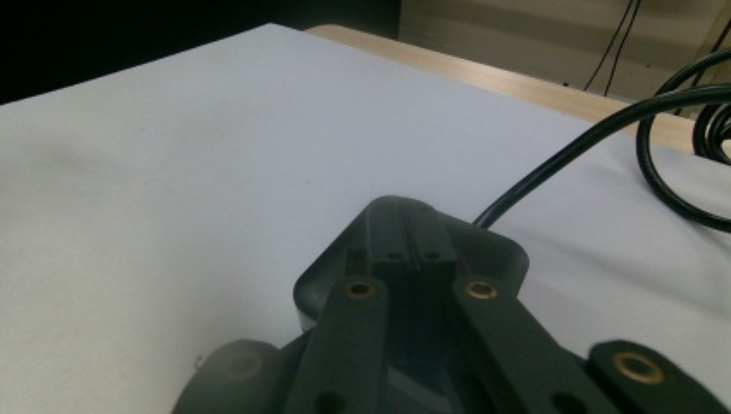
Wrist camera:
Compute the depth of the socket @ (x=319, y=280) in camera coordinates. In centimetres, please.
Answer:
It's 9.7 centimetres away.
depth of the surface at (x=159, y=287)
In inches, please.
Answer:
Roughly 7.4 inches from the viewpoint.
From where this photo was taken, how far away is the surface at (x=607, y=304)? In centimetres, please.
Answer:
17.1 centimetres or so.
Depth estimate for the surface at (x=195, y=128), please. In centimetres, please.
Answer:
Maybe 30.3 centimetres.
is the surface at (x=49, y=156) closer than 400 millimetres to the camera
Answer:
yes
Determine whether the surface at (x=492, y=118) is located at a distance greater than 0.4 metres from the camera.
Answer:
no
